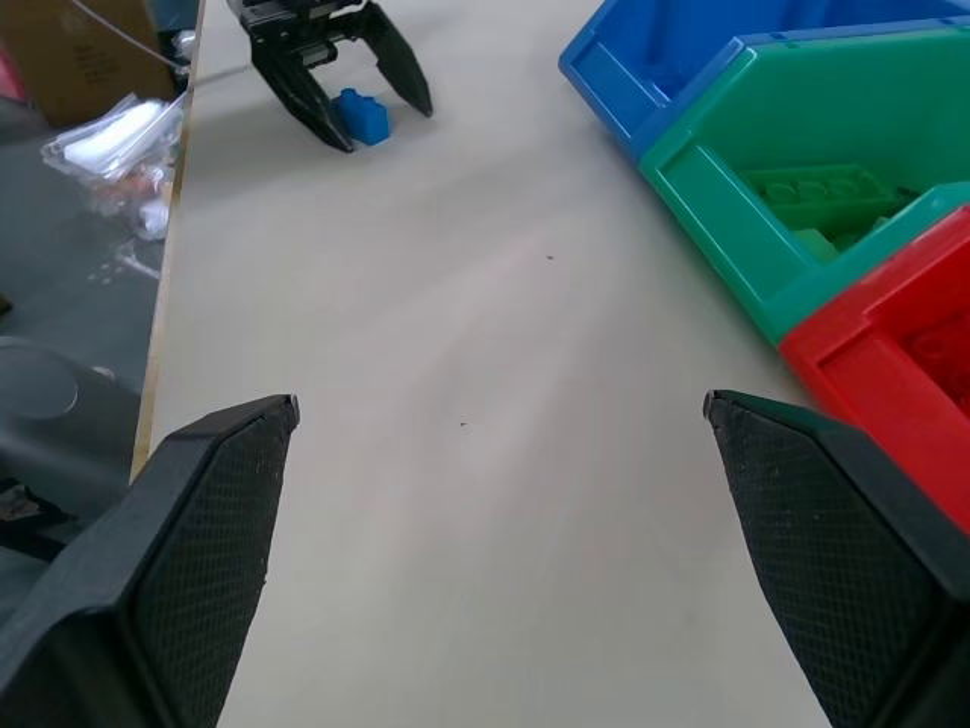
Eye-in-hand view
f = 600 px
As seen in the frame, should the blue block seen at (366, 120) be carried up or down to reach the red block seen at (881, 355)?
1) up 2) down
Answer:
2
In the photo, is the blue block seen at (366, 120) right or left of the red block seen at (881, 355)?
1) right 2) left
Answer:
2
With fingers that open to 5.6 centimeters, is the blue block seen at (366, 120) narrow enough for the gripper to close around it?
1) No 2) Yes
Answer:
2
Does sliding the blue block seen at (366, 120) across to the red block seen at (881, 355) bring it closer to the camera or take it farther from the camera?
1) closer 2) farther
Answer:
1
